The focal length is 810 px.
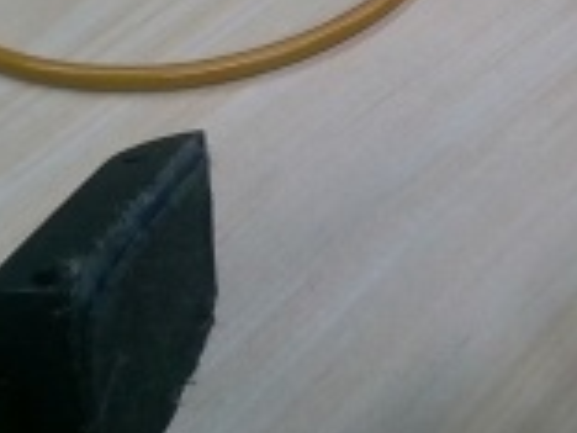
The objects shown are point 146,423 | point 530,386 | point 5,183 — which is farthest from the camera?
point 5,183

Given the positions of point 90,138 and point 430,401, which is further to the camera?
point 90,138

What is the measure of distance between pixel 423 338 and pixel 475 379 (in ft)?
0.039

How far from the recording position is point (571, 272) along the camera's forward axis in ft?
0.504

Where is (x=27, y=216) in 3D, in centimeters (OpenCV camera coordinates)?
(-5.1, -0.1, 17.1)

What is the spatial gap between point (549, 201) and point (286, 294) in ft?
0.187

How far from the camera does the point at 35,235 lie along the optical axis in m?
0.079

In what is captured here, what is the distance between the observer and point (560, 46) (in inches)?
7.18

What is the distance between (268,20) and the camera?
193 mm

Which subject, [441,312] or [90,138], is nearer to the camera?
[441,312]

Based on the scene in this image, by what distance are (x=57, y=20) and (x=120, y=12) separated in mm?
14

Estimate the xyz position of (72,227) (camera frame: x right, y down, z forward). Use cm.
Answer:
(-2.0, 0.1, 7.9)

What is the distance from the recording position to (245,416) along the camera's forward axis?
147mm

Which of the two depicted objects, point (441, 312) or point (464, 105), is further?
point (464, 105)

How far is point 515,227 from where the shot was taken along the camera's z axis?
160 millimetres

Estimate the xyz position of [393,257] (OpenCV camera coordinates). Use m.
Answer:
(0.021, 0.008, 0.159)

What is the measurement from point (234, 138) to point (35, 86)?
4.7 cm

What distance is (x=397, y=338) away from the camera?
0.151 metres

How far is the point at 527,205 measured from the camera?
0.531 ft

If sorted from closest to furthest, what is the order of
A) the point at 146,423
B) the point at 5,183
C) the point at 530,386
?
the point at 146,423 < the point at 530,386 < the point at 5,183

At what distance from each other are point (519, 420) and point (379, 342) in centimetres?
2.9

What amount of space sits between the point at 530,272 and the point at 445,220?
0.020m

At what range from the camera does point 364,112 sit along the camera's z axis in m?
0.177
